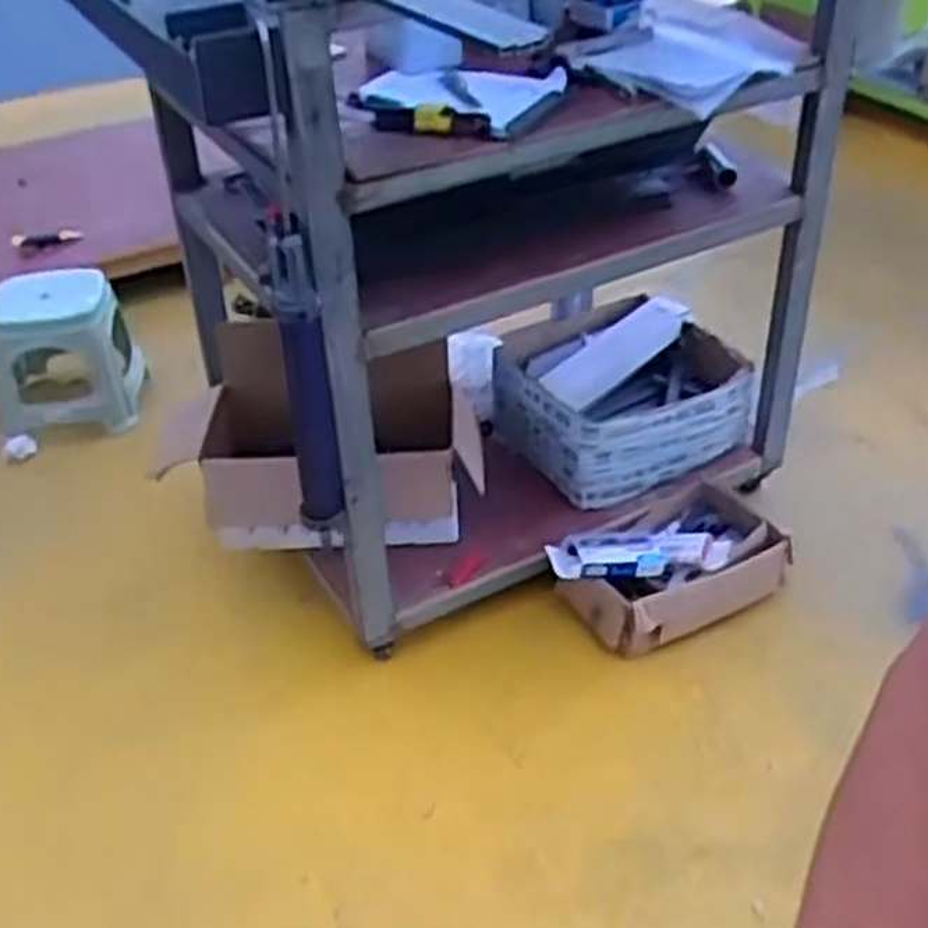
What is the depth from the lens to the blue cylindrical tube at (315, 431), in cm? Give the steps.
Opposite edges: (299, 316), (324, 522)
Physical size parallel to the image plane ≈ 28.7 cm
Size in pixels = √((324 − 299)² + (522 − 316)²) = 208 px
Focal length ≈ 1090 px
Distance = focal length × physical size ÷ size in pixels = 1090 × 28.7 ÷ 208 = 150.4 cm
